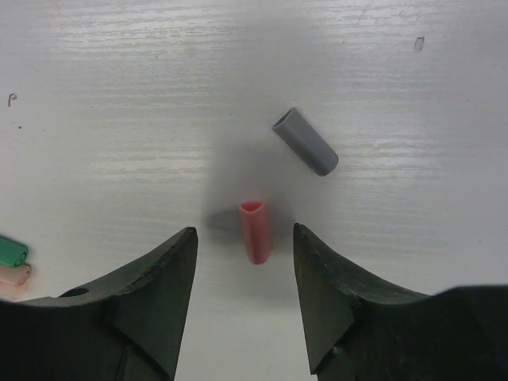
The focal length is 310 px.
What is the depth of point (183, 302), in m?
0.123
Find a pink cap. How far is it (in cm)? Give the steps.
Location: (256, 238)
Endpoints: (243, 234), (269, 230)
Size in the image = √((269 − 243)² + (234 − 230)²) = 26 px
Real size ≈ 1.3 cm
Distance = focal length × real size ÷ size in the image = 310 × 1.3 ÷ 26 = 15.5 cm
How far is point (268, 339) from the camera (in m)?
0.191
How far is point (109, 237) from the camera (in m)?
0.169
